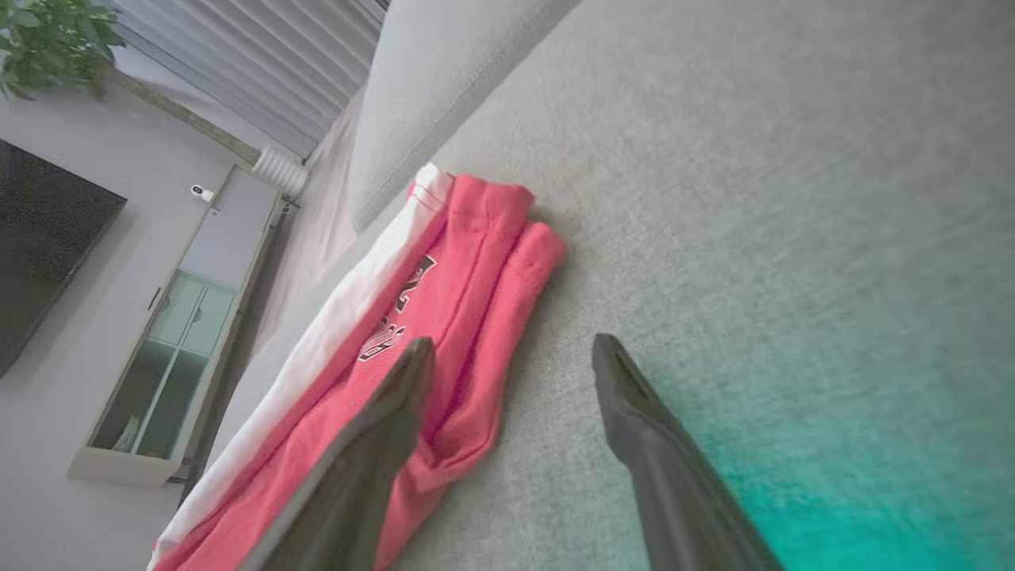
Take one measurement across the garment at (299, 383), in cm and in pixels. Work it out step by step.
True size ≈ 21.8 cm
Edge pixels: (203, 520), (448, 174)
Size in pixels = √((448 − 203)² + (520 − 174)²) = 424 px
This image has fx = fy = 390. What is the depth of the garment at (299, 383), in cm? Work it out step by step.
Distance = focal length × true size / size in pixels = 390 × 21.8 / 424 = 20.1 cm
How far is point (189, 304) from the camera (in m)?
2.022
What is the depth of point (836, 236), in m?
0.083
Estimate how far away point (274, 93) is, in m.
3.271
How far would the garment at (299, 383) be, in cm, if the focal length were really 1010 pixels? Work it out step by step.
Distance = focal length × true size / size in pixels = 1010 × 21.8 / 424 = 51.9 cm
